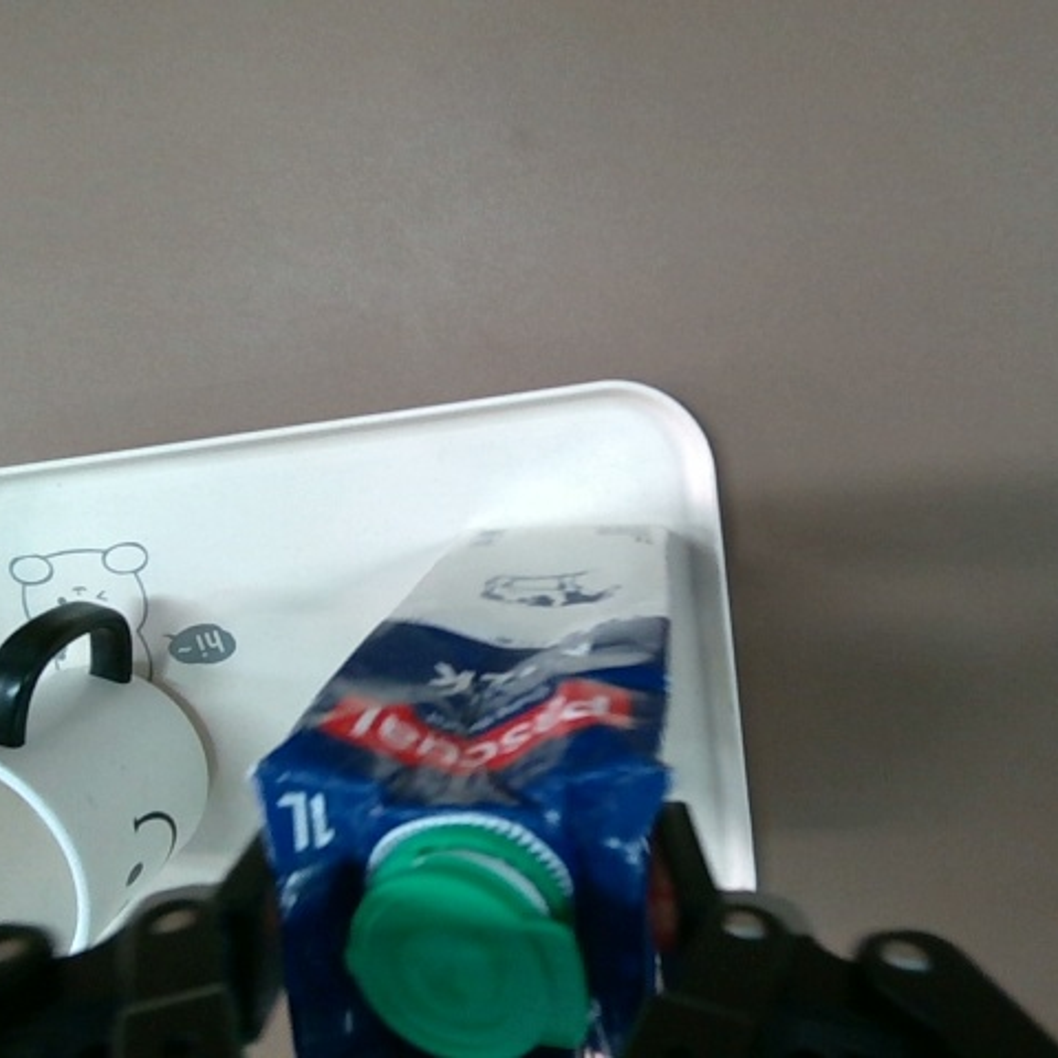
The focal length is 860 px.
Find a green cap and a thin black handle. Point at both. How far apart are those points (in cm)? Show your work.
Green cap: pixel (463, 948), depth ≈ 11.2 cm
Thin black handle: pixel (7, 684), depth ≈ 25.2 cm
Gap across the image ≈ 15.0 cm
Depth gap = 25.2 - 11.2 = 14.0 cm
Distance = √(gap across the image² + depth gap²) = √(15.0² + 14.0²) = 20.5 cm
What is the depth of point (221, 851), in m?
0.334
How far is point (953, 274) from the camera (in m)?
0.273
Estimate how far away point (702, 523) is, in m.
0.287
